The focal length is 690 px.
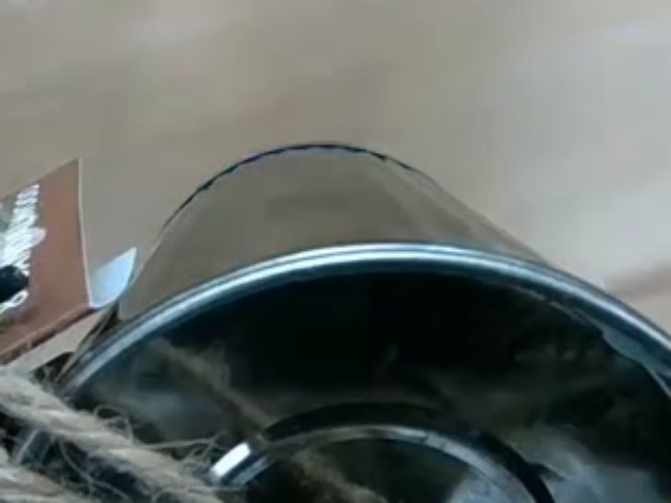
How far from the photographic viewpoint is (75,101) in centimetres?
17.1

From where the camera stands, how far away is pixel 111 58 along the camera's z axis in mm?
170

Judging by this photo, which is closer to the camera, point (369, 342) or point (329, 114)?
point (369, 342)

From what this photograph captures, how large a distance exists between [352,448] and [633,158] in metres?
0.14

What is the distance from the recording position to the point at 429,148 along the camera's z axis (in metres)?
0.18

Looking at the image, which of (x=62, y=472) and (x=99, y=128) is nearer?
(x=62, y=472)

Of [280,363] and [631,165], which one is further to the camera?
[631,165]

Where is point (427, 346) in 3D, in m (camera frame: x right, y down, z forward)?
(0.009, 0.010, 0.071)

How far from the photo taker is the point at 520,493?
0.07 metres

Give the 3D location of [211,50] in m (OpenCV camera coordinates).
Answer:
(-0.031, -0.050, 0.171)

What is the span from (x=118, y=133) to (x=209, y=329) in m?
0.12

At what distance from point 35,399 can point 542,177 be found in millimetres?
149

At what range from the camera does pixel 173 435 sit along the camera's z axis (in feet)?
0.23

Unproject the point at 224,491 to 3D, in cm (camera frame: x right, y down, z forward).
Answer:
(-1.1, 2.4, 6.8)

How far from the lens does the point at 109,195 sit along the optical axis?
0.572 ft

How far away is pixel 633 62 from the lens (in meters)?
0.18

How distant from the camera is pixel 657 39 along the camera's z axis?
0.18m

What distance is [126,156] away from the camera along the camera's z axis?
17.4 centimetres

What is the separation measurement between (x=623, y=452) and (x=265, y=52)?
129 millimetres

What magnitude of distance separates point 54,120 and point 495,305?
5.51 inches
